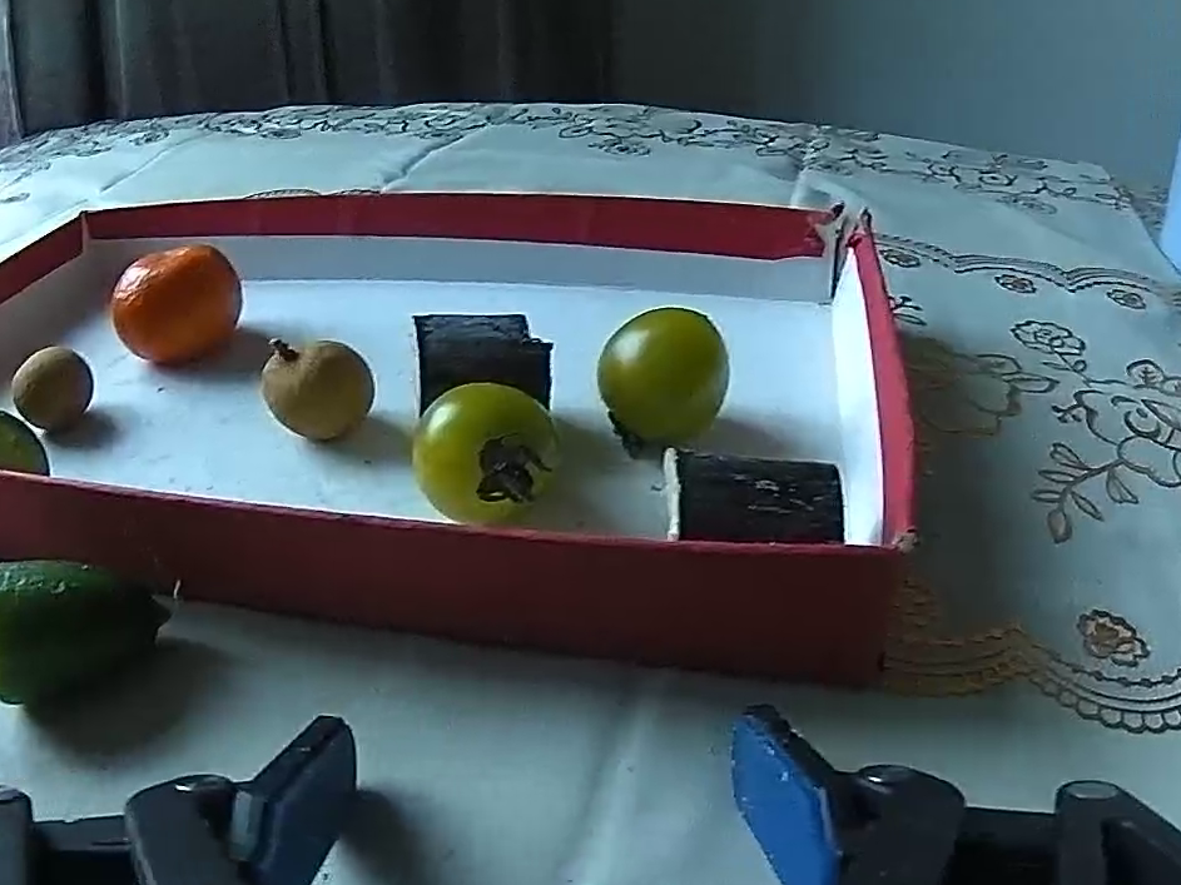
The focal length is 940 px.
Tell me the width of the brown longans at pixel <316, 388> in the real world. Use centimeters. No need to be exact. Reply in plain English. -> The brown longans at pixel <316, 388> is roughly 3 cm across.
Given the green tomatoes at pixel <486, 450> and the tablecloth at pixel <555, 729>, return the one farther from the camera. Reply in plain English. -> Of the green tomatoes at pixel <486, 450> and the tablecloth at pixel <555, 729>, the one with the larger depth is the green tomatoes.
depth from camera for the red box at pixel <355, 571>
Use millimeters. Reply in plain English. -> Seen from the camera, the red box at pixel <355, 571> lies at a depth of 180 mm.
